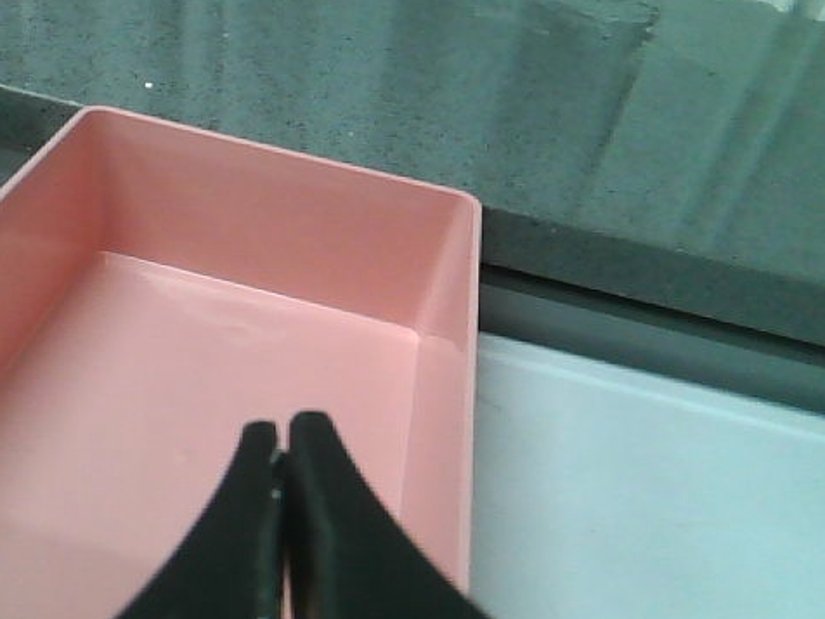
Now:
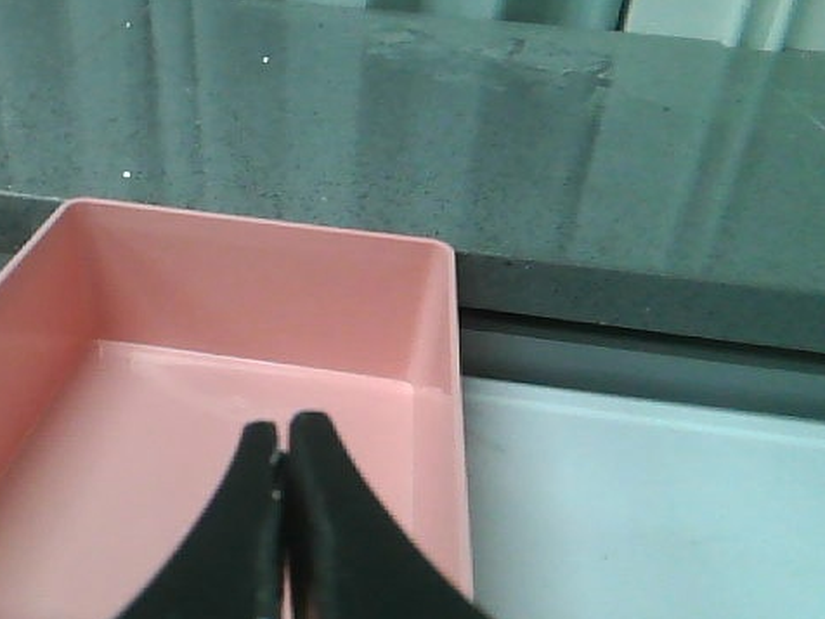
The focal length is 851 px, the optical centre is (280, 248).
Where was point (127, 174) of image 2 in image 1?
[149, 84]
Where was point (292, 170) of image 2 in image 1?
[320, 99]
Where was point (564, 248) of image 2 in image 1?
[593, 214]
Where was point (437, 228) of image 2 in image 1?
[465, 178]
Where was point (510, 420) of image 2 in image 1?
[513, 380]
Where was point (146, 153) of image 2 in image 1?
[170, 63]
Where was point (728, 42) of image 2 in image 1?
[782, 7]
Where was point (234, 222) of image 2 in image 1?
[258, 150]
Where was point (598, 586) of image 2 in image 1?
[584, 558]
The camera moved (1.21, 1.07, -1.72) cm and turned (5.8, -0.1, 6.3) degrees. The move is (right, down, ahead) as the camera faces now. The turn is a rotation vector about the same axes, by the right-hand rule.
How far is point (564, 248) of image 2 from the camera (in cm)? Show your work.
Match in image 1: (593, 214)
Lens distortion: small
Corrected for the turn = (593, 214) rotated by (-5.8, 0.1, -6.3) degrees = (593, 266)
Parallax in x = 593 − 564 = 29 px
Pixels from centre = 593 − 280 = 313 px
Depth = (focal length × move right − pixels from centre × move ahead) ÷ parallax = (851 × 1.21 − 313 × (-1.72)) ÷ 29 = (1029.71 − (-538.36)) ÷ 29 = 1568.07 ÷ 29 = 54.1 cm
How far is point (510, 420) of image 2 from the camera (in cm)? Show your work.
Match in image 1: (513, 380)
Lens distortion: small
Corrected for the turn = (513, 380) rotated by (-5.8, 0.1, -6.3) degrees = (537, 443)
Parallax in x = 537 − 510 = 27 px
Pixels from centre = 537 − 280 = 257 px
Depth = (focal length × move right − pixels from centre × move ahead) ÷ parallax = (851 × 1.21 − 257 × (-1.72)) ÷ 27 = (1029.71 − (-442.04)) ÷ 27 = 1471.75 ÷ 27 = 54.5 cm
